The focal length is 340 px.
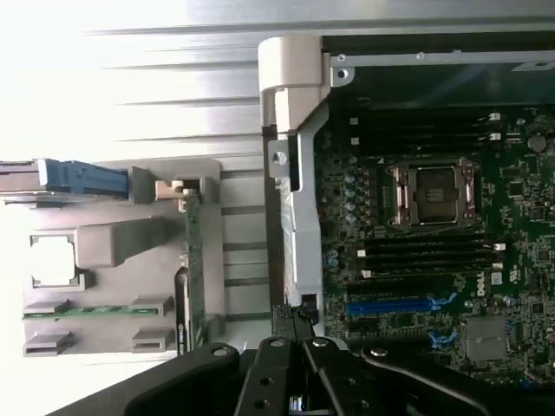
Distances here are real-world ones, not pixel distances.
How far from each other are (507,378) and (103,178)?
460 millimetres

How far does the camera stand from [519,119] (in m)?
0.363

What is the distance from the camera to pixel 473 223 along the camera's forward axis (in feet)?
1.189

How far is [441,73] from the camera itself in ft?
0.830

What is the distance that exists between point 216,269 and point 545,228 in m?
0.362

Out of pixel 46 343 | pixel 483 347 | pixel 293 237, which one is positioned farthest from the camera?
pixel 483 347

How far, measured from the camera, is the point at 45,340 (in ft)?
1.145

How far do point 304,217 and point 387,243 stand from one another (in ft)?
0.580

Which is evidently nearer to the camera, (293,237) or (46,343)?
(293,237)

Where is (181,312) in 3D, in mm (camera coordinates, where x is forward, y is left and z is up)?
(282, 79, -83)

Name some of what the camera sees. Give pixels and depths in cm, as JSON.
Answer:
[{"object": "CPU socket", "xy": [433, 193], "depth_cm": 36.0}, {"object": "gpu", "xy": [193, 259], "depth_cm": 29.4}]

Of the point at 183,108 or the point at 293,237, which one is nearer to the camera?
the point at 293,237

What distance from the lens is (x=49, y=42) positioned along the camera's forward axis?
1.201 ft

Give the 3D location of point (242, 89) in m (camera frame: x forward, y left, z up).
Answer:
(0.371, 0.037, 0.133)

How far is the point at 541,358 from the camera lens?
0.373 m

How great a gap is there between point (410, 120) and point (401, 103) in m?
0.025

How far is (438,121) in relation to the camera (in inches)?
14.11

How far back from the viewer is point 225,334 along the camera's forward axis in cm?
37.7
